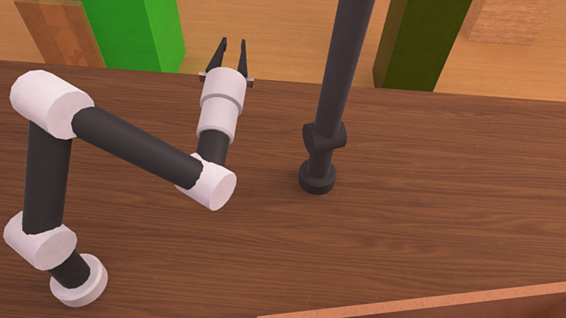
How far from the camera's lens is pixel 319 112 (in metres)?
0.58

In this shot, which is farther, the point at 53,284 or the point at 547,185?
the point at 547,185

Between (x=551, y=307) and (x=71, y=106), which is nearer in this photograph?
(x=71, y=106)

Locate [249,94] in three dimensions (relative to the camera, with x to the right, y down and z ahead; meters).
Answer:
(-0.079, -0.151, 0.896)

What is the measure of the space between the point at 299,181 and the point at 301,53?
6.370 feet

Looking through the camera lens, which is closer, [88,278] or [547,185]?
[88,278]

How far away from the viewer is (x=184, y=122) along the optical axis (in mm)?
831

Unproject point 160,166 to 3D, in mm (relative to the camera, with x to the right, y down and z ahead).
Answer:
(-147, 9, 457)

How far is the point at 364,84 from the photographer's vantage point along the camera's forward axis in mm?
2327

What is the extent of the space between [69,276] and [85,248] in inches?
4.36

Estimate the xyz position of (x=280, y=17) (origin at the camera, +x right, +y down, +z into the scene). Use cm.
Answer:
(-2.1, -103.8, 279.4)

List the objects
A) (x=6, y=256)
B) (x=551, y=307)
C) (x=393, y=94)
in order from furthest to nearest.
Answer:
(x=393, y=94) > (x=6, y=256) > (x=551, y=307)

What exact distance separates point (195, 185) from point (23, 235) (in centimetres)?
20.9

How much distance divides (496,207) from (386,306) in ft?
1.38

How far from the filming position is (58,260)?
482 mm

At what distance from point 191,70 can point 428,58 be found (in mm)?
1368

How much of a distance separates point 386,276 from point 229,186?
0.31 meters

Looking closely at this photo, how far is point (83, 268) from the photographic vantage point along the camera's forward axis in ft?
1.80

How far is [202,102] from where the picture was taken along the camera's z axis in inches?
22.30

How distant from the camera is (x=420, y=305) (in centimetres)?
42.3

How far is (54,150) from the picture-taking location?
1.365 ft

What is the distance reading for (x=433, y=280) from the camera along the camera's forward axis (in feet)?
2.03

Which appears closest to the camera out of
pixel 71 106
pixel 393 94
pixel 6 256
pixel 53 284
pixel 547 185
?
pixel 71 106
